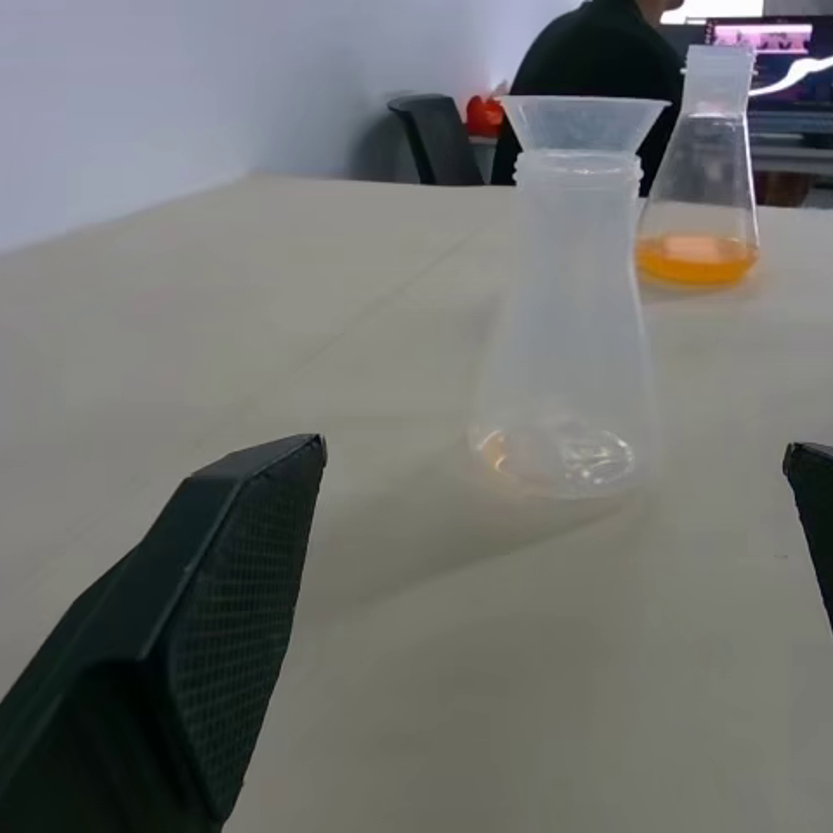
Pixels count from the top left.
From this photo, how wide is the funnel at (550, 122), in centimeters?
That'd be about 1.6 centimeters.
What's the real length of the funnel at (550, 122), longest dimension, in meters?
I'd say 0.047 meters.
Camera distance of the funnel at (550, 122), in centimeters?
Close to 22.2 centimeters.
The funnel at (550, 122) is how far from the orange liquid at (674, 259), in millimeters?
Best guess: 261 millimeters.
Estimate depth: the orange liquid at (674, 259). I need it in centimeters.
Around 46.5 centimeters.
